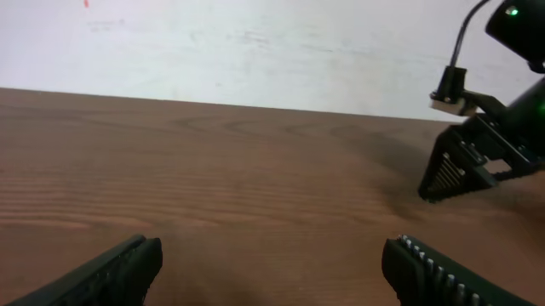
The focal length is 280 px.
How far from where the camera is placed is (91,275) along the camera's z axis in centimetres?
6.6

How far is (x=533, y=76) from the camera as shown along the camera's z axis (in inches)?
26.91

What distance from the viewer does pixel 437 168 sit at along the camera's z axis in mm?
289

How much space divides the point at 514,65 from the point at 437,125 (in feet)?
0.738

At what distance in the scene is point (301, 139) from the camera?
52.0 centimetres

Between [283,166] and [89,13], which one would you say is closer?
[283,166]

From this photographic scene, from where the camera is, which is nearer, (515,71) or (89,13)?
(89,13)

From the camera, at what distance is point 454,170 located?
0.892 feet

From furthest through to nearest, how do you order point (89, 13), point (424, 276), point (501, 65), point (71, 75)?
point (501, 65), point (71, 75), point (89, 13), point (424, 276)

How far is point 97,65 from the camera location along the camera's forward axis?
52.5 cm

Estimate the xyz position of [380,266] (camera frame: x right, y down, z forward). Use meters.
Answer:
(0.115, 0.124, 0.300)

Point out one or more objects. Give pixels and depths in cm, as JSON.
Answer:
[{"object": "pale wall", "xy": [256, 42], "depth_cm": 54.6}]

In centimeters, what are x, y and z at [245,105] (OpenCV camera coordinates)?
(-6.3, -10.5, 61.0)

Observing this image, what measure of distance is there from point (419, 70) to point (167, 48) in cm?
54.6

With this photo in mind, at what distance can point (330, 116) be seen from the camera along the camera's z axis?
0.630 metres

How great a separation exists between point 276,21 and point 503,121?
41.2 cm

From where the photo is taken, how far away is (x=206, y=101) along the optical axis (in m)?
0.593

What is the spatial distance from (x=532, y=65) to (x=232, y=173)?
351 millimetres
